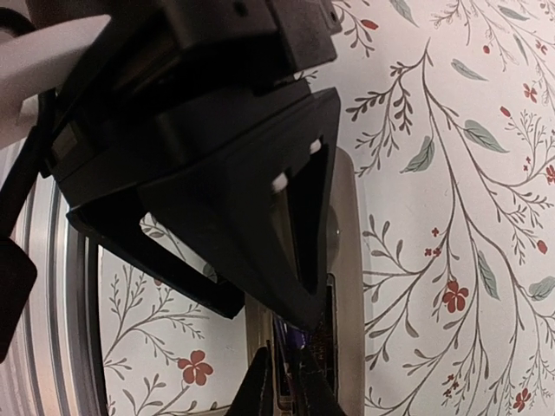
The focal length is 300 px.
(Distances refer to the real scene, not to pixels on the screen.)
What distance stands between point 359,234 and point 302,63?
0.094 meters

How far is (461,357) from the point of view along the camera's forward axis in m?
0.115

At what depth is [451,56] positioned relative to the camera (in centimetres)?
14.7

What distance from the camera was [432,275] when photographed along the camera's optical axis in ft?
0.411

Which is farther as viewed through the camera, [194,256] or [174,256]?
[194,256]

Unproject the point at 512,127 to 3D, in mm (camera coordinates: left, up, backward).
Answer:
(-141, 47, -135)

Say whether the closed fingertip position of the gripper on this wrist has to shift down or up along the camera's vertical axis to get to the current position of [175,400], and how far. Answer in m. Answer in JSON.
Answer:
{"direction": "down", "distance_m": 0.048}

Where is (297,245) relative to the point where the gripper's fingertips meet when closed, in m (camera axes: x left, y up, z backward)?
(-0.005, 0.039, -0.007)

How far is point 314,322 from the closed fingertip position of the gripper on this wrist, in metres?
0.017

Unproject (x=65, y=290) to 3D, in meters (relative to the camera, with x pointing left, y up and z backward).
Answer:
(0.127, -0.051, -0.140)

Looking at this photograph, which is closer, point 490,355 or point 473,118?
point 490,355

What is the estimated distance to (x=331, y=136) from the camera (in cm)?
8.9

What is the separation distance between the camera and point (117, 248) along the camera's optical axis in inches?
3.44

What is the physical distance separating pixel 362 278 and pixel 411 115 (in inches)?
3.47

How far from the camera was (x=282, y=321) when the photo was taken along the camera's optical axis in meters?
0.101

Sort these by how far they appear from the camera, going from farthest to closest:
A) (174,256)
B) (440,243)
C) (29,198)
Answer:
(29,198), (440,243), (174,256)

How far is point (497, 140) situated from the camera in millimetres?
135

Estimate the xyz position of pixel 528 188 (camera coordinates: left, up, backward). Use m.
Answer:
(-0.143, 0.010, -0.127)

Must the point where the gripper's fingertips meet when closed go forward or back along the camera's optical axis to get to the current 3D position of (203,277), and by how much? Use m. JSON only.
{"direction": "forward", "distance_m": 0.019}

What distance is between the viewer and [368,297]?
0.126 metres

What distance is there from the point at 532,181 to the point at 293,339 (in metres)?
0.158

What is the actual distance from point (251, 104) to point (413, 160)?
112mm

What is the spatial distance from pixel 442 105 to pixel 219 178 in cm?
14.9

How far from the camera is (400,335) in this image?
0.398ft

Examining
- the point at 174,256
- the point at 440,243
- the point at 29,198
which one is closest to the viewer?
the point at 174,256

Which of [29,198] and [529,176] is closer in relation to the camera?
[529,176]

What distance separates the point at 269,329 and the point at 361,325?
1.58 inches
